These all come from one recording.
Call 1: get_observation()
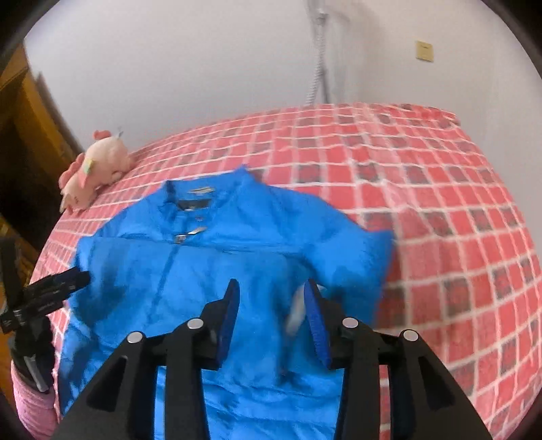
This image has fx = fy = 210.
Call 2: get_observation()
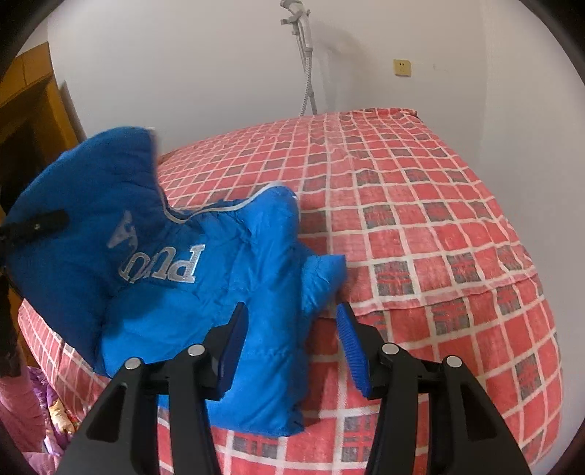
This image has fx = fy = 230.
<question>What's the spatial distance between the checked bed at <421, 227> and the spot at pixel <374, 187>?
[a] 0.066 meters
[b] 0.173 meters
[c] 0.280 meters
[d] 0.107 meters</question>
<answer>d</answer>
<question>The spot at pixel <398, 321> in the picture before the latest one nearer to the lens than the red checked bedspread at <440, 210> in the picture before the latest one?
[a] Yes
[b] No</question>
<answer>a</answer>
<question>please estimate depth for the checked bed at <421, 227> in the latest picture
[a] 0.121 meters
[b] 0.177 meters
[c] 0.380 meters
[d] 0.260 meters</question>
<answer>d</answer>
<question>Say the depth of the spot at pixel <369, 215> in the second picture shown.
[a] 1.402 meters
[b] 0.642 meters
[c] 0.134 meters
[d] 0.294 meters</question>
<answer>d</answer>
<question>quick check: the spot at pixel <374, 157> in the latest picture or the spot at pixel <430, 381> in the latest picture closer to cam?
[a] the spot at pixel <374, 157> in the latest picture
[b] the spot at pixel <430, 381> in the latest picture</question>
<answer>b</answer>
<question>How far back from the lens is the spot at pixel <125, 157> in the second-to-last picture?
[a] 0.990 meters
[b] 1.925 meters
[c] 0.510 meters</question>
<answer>c</answer>
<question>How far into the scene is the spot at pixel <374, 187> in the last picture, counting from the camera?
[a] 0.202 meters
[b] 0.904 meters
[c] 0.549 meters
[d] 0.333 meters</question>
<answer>d</answer>
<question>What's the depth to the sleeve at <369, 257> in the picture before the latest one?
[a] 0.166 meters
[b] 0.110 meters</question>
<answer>a</answer>
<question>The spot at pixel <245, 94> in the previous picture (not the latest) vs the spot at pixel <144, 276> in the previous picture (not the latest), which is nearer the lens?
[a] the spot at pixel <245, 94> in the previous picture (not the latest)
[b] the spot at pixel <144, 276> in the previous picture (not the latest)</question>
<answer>b</answer>
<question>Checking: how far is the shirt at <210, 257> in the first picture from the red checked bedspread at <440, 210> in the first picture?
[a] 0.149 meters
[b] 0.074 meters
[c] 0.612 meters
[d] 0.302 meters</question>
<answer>d</answer>
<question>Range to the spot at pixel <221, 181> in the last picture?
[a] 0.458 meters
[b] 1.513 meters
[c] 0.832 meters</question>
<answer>a</answer>
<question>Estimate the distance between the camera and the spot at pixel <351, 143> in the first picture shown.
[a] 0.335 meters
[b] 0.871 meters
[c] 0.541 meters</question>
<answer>a</answer>
